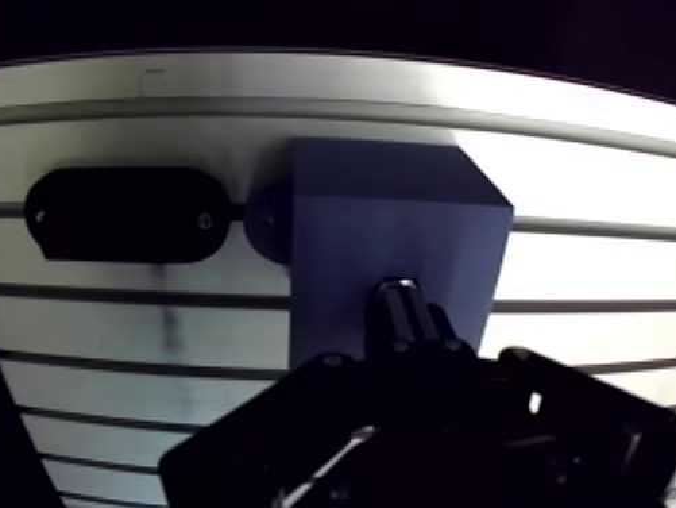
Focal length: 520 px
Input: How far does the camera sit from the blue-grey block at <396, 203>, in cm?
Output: Close to 16.5 cm.
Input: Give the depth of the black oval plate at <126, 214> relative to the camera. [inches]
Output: Roughly 8.7 in from the viewpoint.
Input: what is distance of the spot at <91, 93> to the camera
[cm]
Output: Its depth is about 20.5 cm.
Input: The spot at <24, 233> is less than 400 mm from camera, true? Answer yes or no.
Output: yes
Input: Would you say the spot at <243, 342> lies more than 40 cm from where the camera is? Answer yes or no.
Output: no
